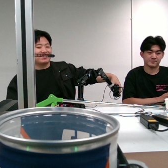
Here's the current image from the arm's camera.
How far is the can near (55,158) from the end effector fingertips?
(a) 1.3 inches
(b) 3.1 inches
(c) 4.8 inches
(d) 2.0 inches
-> b
